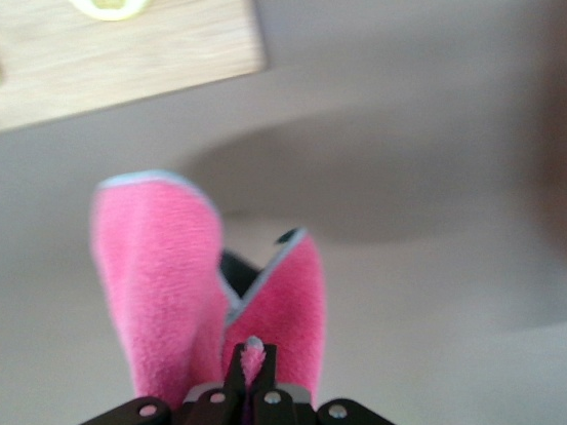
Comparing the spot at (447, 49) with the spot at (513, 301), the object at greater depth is the spot at (513, 301).
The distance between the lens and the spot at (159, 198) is 7.2 inches.
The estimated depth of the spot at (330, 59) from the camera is 12.0 inches.
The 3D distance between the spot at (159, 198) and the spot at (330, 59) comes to 7.5 inches.
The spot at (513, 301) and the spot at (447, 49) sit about 10.6 inches from each other.
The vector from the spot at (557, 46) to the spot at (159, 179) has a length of 12.4 inches.
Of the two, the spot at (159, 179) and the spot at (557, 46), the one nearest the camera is the spot at (159, 179).
